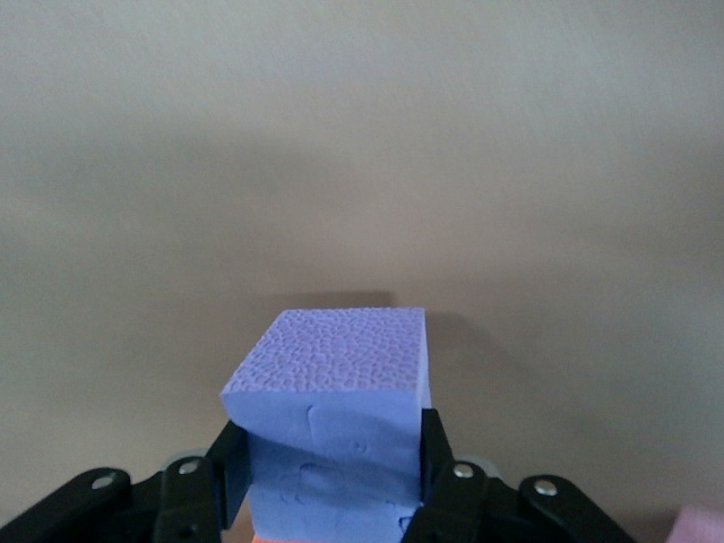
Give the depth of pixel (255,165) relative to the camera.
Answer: I'd estimate 7.3 inches.
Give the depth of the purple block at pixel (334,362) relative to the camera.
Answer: I'd estimate 5.3 inches.
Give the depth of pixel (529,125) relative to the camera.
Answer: I'd estimate 6.7 inches.
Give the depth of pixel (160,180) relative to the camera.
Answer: I'd estimate 7.5 inches.
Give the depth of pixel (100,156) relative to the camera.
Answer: I'd estimate 7.5 inches.
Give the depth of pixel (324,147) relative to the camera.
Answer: I'd estimate 7.1 inches.
